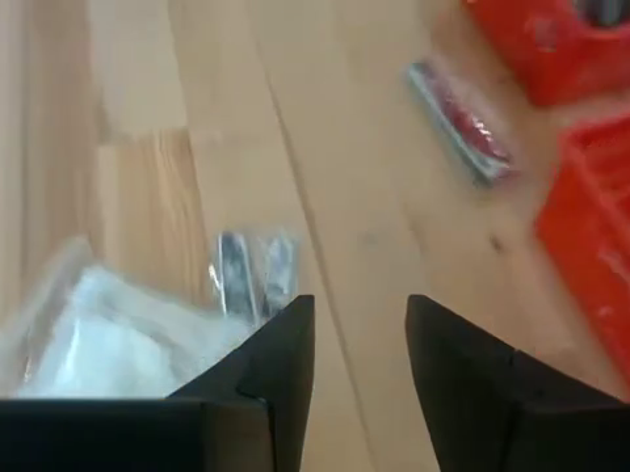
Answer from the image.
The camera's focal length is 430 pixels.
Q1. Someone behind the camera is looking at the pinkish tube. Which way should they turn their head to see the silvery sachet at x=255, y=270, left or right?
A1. left

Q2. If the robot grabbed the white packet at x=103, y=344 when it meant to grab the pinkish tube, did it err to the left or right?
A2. left

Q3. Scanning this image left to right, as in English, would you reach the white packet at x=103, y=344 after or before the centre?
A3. before

